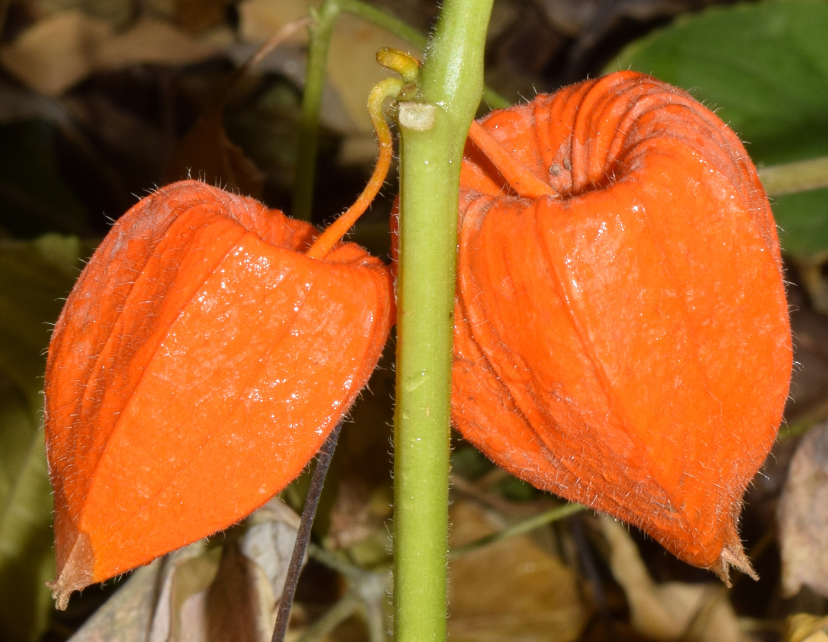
Operator: From where this photo was taken, how far away is the point at x=622, y=323?
Robot: 5.9 in.
Operator: More than 4 in between the camera and the thin side stem located at x=374, y=179?
Robot: Yes.
Operator: How far is the orange lantern husk located at x=623, y=307 from the thin side stem located at x=374, y=179?
Robot: 1.2 in.
Operator: Is the orange lantern husk located at x=623, y=307 out past 3 in from the camera?
Robot: Yes.
